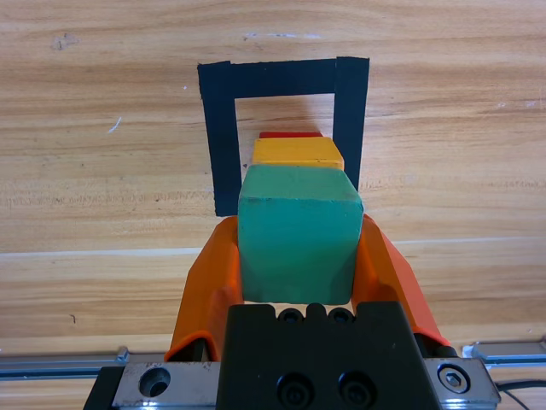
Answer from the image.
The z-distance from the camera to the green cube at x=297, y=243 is 11 centimetres.
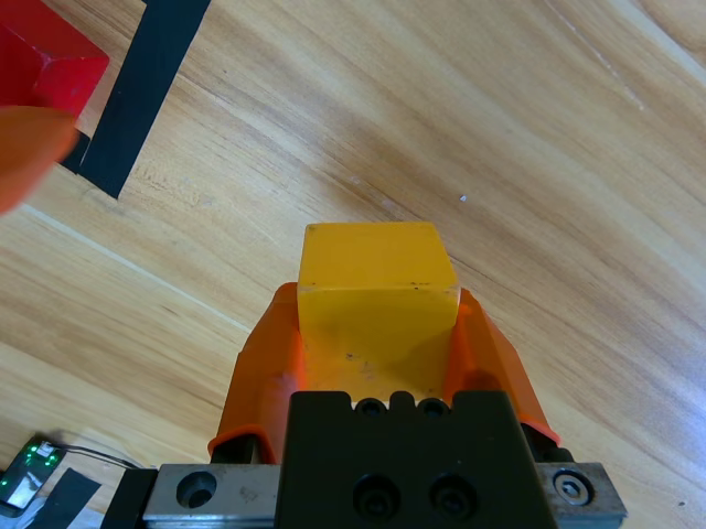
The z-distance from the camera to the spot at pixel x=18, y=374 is 25 centimetres.
